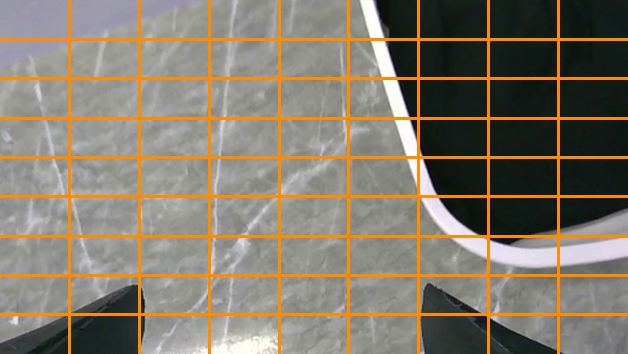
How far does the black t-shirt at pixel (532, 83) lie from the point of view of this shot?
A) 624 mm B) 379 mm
B)

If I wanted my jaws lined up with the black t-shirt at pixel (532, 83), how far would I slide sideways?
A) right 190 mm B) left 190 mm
A)

